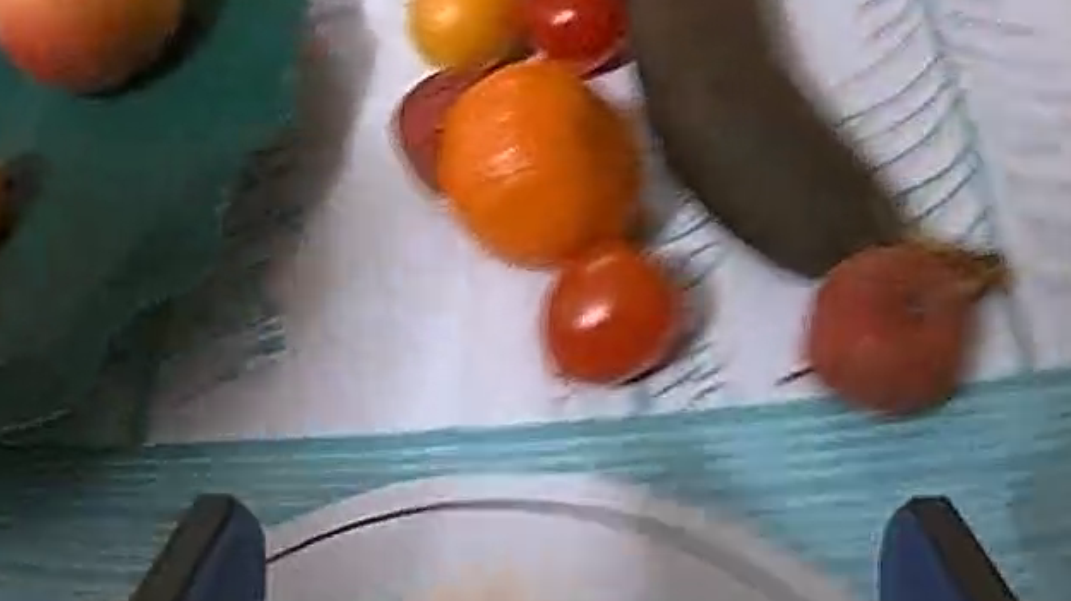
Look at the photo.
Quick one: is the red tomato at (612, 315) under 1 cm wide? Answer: no
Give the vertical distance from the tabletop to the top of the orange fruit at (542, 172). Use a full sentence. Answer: The top of the orange fruit at (542, 172) is 4.4 cm above the tabletop.
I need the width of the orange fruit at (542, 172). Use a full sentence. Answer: The span of the orange fruit at (542, 172) from edge to edge is 4.4 cm.
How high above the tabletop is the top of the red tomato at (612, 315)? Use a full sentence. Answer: Measured up from the tabletop, the highest point of the red tomato at (612, 315) is at 2.4 cm.
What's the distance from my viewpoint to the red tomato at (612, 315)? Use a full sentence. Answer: The depth of the red tomato at (612, 315) is 20.7 cm.
